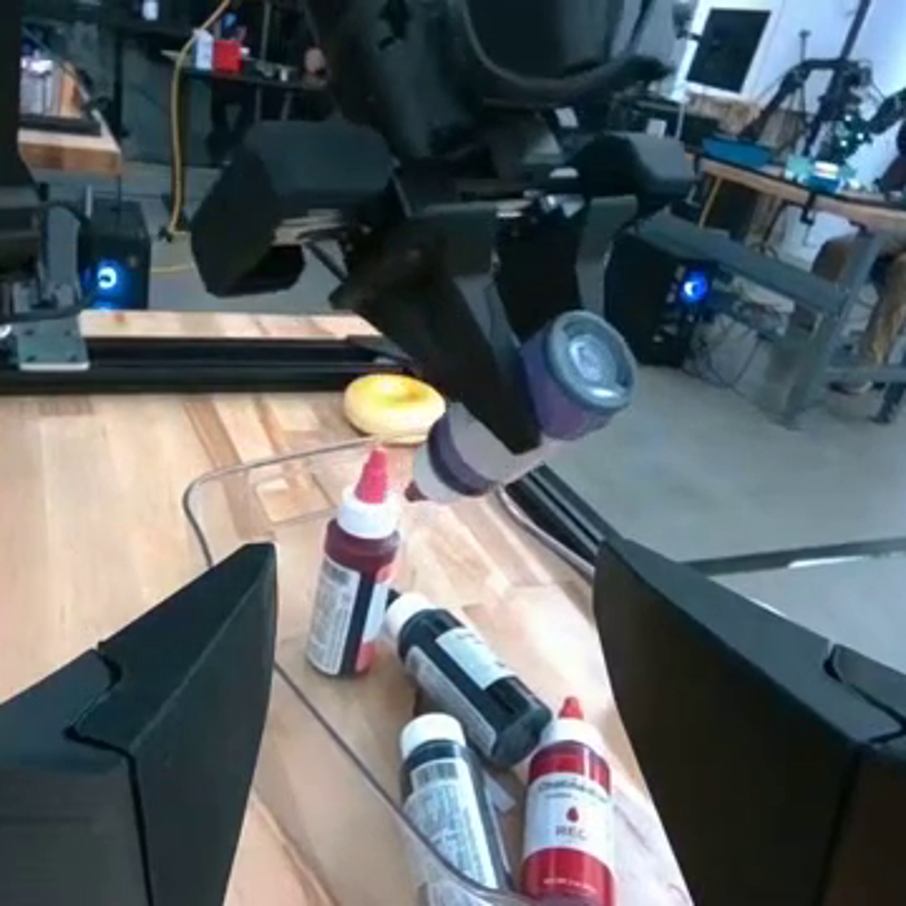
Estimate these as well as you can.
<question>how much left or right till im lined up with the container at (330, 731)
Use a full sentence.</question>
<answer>Lining my fingers up with the container at (330, 731) takes a sideways move of 3.3 centimeters left.</answer>
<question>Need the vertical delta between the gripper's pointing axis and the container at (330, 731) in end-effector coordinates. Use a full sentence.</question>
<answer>In the wrist camera image, the vertical offset of the container at (330, 731) from the gripper's pointing line is 20.2 centimeters down.</answer>
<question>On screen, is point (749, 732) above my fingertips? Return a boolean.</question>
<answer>False.</answer>
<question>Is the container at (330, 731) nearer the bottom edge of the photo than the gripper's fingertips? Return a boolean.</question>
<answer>True.</answer>
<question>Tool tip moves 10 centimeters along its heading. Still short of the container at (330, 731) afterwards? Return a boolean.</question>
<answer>true</answer>
